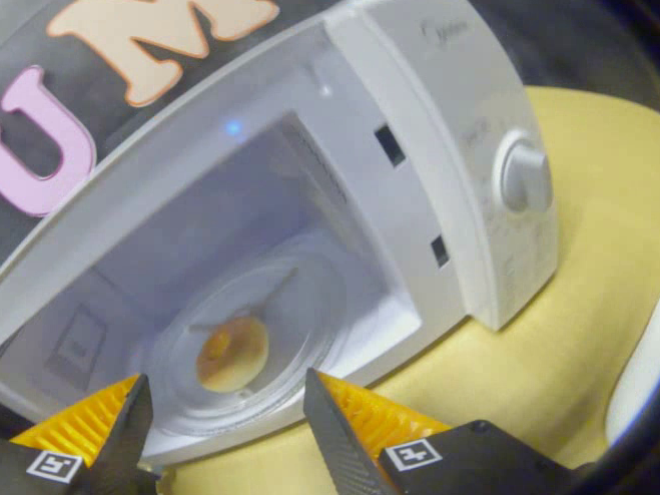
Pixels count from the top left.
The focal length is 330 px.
(1) Could you estimate how far the point at [65, 392] is from the camera? Say it as you would aloud.
Solution: Six inches
(2) Could you estimate how far the point at [380, 141] is from the camera? Say it as you would aloud.
Solution: Six inches
(3) Could you estimate how far the point at [292, 317] is from the camera? Say it as you would aloud.
Solution: Eleven inches
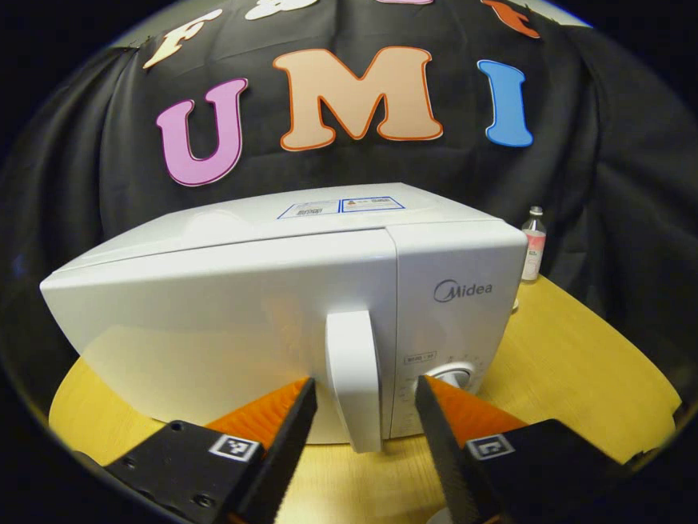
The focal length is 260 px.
(4) Could you estimate how far the small bottle at [533, 244] is from the camera? Say it as you would aloud.
Solution: Seventeen inches
(5) Could you estimate how far the point at [544, 394] is from the camera? Say it as you would aloud.
Solution: Eight inches
(6) Could you estimate how far the microwave oven at [267, 314] is from the camera? Say it as you would aloud.
Solution: Five inches
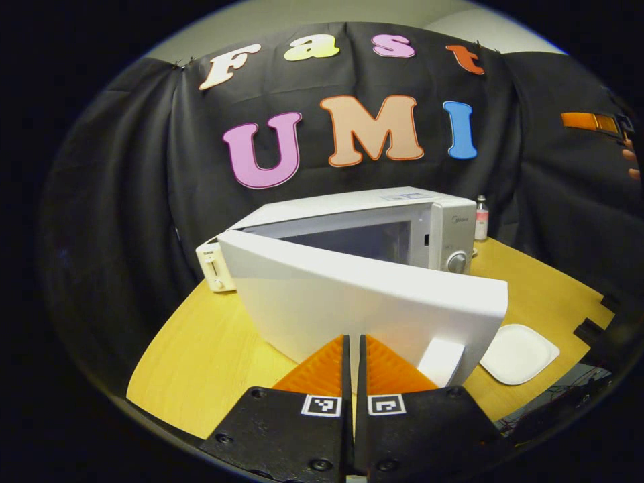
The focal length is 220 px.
(7) Could you estimate how far the white plate at [517, 353] is from the camera? Say it as you would aloud.
Solution: Seven inches
(8) Could you estimate how far the toaster at [212, 265] is from the camera? Say it as you would aloud.
Solution: Twenty-two inches
(9) Could you estimate how far the point at [510, 275] is from the camera? Say it as you would aloud.
Solution: Sixteen inches
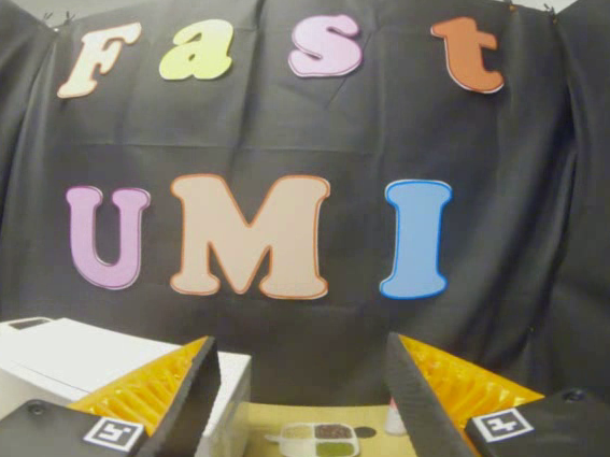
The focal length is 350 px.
(10) Could you estimate how far the point at [83, 197] is from the camera? Say it as you would aloud.
Solution: Thirty inches
(11) Could you estimate how far the microwave at [58, 366] is from the camera? Say it as you would aloud.
Solution: Fifteen inches
(12) Could you estimate how far the small white food tray at [318, 440] is from the camera? Say it as you would aloud.
Solution: Twenty-three inches
